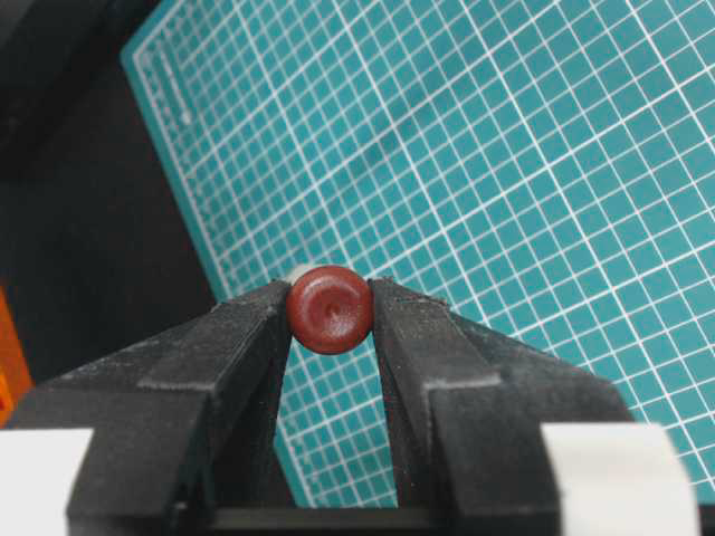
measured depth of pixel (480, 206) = 28.2 cm
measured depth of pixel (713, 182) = 22.9 cm
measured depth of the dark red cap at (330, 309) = 14.5 cm
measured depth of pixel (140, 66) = 41.4 cm
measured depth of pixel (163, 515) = 6.4 cm
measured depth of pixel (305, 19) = 33.5 cm
